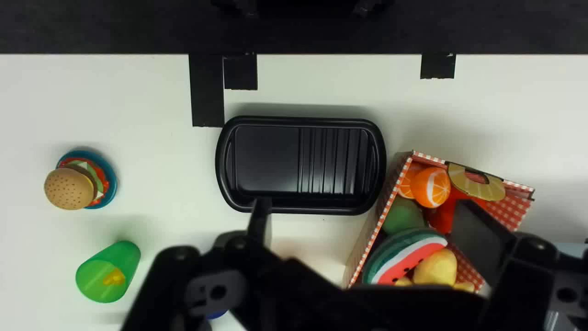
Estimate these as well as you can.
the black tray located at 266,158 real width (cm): 15
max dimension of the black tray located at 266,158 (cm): 26
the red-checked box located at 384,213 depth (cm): 46
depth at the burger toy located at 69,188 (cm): 49
